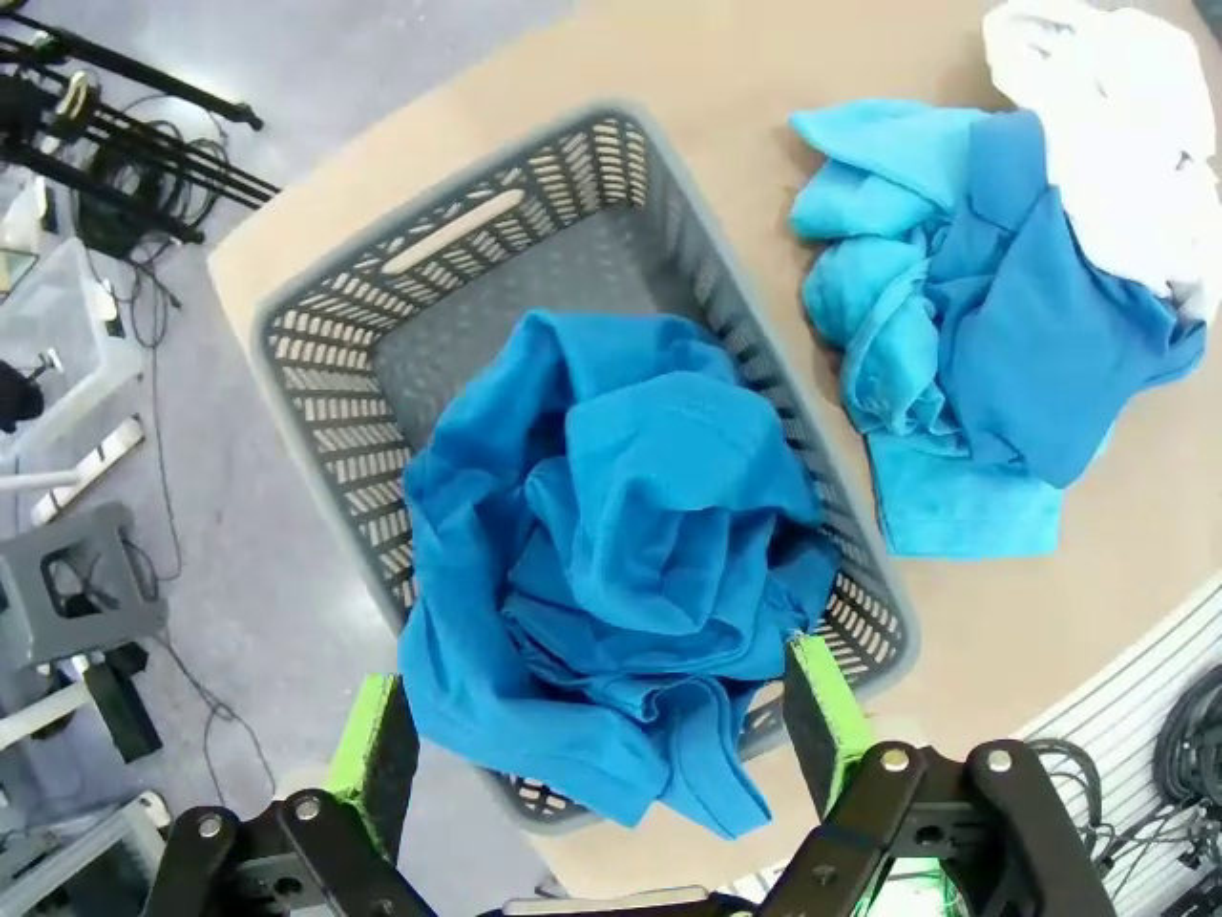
Tell me how wide the royal blue cloth garment near (611, 554) is. In centimetres, please. Reply in plain English.
Answer:
Approximately 22.0 cm.
Guess how far the royal blue cloth garment near (611, 554) is from the lens. In centimetres, please. Reply in plain English.
Answer:
It's roughly 26.2 cm from the lens.
